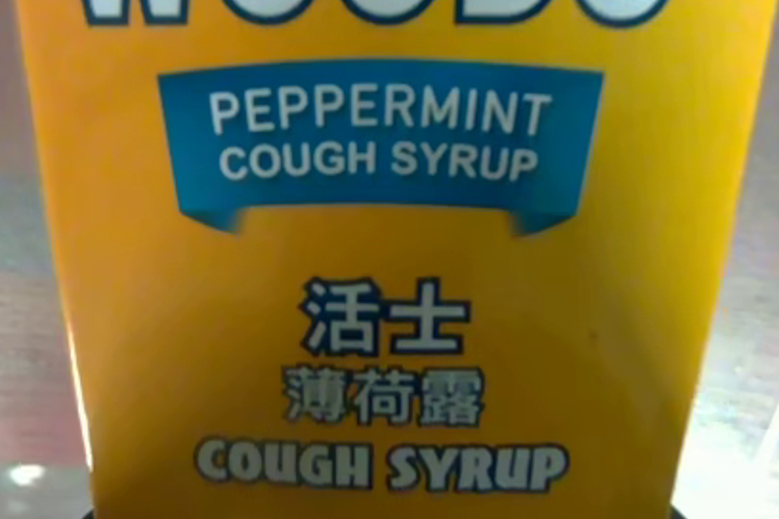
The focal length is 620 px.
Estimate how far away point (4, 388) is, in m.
0.20
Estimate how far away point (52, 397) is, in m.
0.20
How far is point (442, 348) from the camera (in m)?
0.05
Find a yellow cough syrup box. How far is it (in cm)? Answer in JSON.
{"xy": [396, 197], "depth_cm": 4.9}
